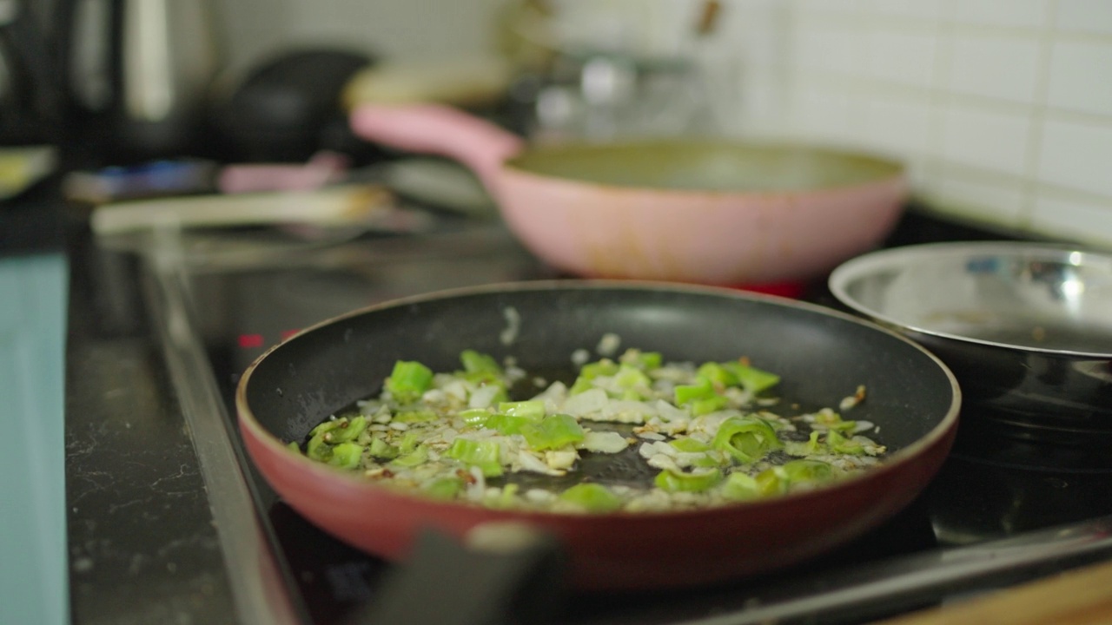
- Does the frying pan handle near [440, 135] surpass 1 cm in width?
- yes
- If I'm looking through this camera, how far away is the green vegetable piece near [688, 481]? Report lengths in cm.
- approx. 53.4 cm
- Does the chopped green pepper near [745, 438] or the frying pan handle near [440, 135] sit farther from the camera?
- the frying pan handle
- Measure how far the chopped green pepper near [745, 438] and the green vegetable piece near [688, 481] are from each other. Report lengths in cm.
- approx. 4.3 cm
